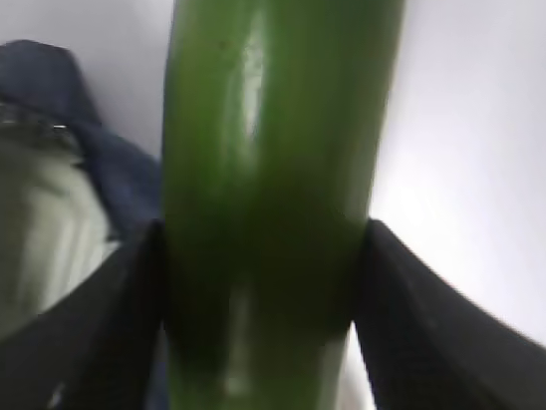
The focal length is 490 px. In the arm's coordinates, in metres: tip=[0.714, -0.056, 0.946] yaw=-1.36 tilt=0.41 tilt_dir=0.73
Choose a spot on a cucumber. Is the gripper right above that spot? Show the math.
Cucumber: at (276, 160)
Going straight down, the gripper lands at: (258, 255)
Error right in the picture ≈ 0.009 m
Error up in the picture ≈ 0.026 m
Picture right, in the arm's axes = (cos(yaw), sin(yaw)) = (cos(-1.36), sin(-1.36)) = (0.209, -0.978)
Picture up, in the arm's axes = (-sin(yaw), cos(yaw)) = (0.978, 0.209)
Move = error right × picture right + error up × picture up = 0.009 × (0.209, -0.978) + 0.026 × (0.978, 0.209) = (0.027, -0.003) m
Goal = tip + move = (0.714, -0.056) + (0.027, -0.003) = (0.741, -0.059) m
Length of the move = √(0.027² + (-0.003)²) = 0.027 m
Lined up (within 0.02 m)? 0.027 ≥ 0.02, so no
